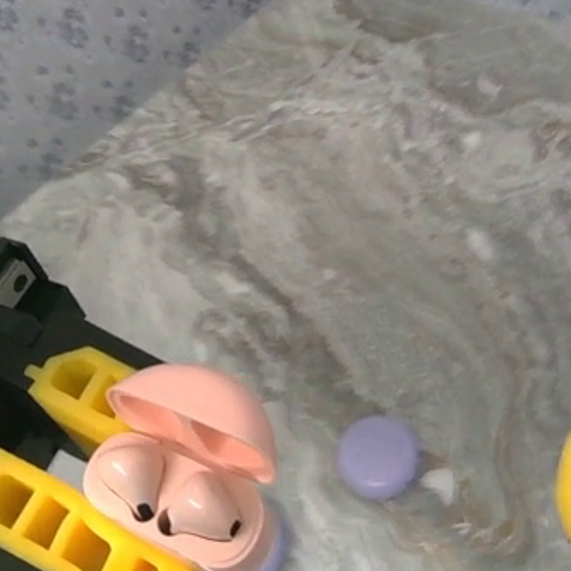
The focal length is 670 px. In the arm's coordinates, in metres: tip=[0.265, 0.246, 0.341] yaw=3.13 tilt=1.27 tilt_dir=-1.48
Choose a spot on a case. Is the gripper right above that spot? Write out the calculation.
Case: pixel (182, 479)
Spot straight below the gripper: below the image
Gap right in the image ~ -0.035 m
Gap up in the image ~ 0.030 m
Image right, in the arm's axes = (cos(yaw), sin(yaw)) = (cos(3.13), sin(3.13)) = (-1.000, 0.012)
Image up, in the arm's axes = (-sin(yaw), cos(yaw)) = (-0.012, -1.000)
Move = gap right * image right + gap up * image up = -0.035 * (-1.000, 0.012) + 0.030 * (-0.012, -1.000) = (0.035, -0.030) m
New position = tip + move = (0.265, 0.246) + (0.035, -0.030) = (0.300, 0.216) m
Length of the move = sqrt(0.035**2 + (-0.030)**2) = 0.046 m
Lined up (within 0.02 m)? 0.046 >= 0.02, so no
